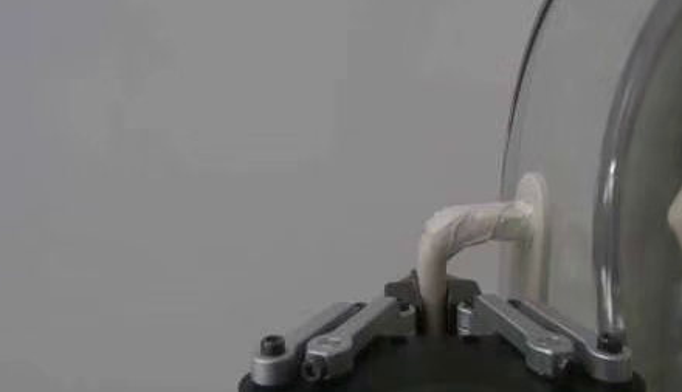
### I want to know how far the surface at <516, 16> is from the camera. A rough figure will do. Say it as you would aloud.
forty-nine centimetres

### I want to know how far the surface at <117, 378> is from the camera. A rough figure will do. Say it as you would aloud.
fifty-two centimetres

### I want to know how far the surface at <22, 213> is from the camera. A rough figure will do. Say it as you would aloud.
fifty-one centimetres

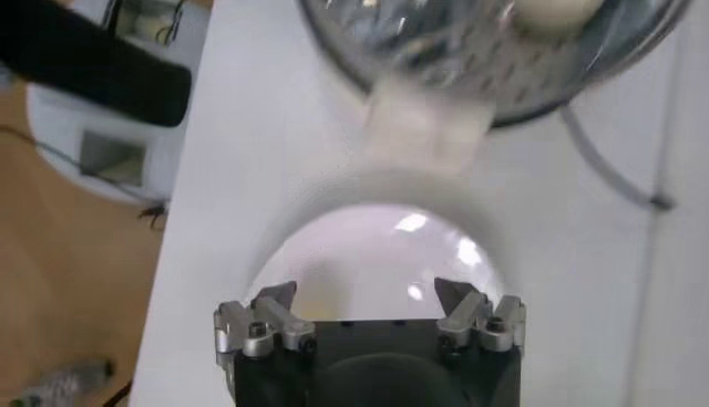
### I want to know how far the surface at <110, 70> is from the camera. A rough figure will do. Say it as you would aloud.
seventy-nine centimetres

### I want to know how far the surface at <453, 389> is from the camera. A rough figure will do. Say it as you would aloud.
thirteen centimetres

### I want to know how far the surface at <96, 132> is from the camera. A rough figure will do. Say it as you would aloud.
ninety-four centimetres

